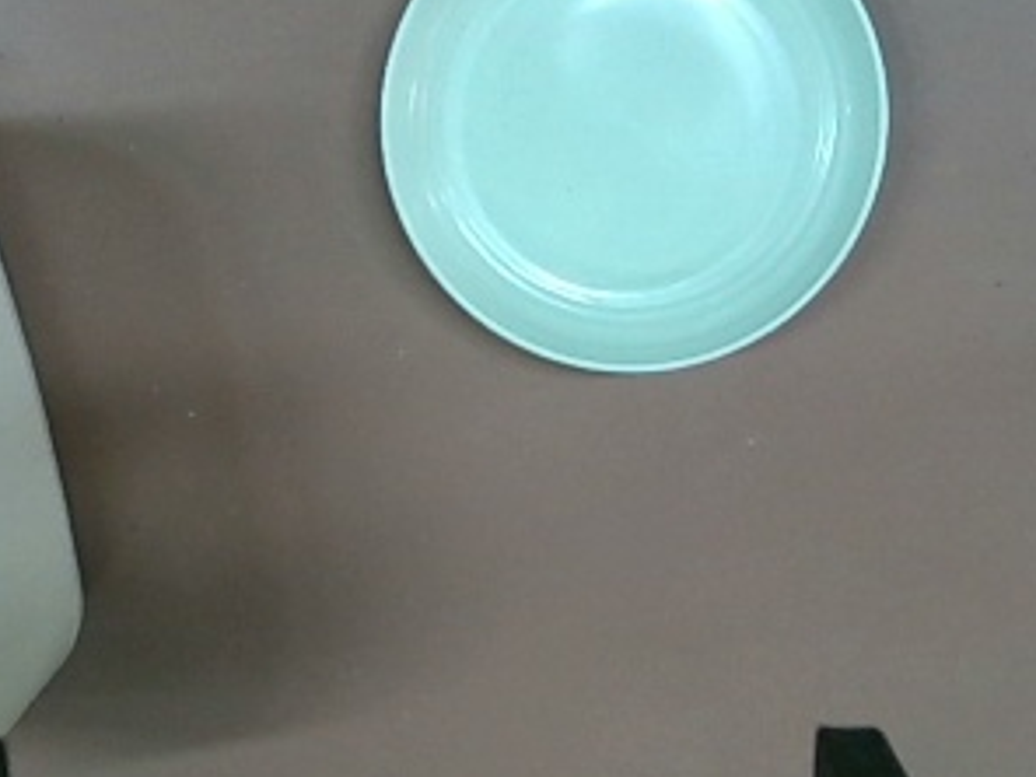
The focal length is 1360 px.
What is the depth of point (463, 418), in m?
0.575
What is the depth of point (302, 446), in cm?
57.8
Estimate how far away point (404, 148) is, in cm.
54.2
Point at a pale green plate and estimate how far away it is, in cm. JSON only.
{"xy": [631, 96], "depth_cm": 54.8}
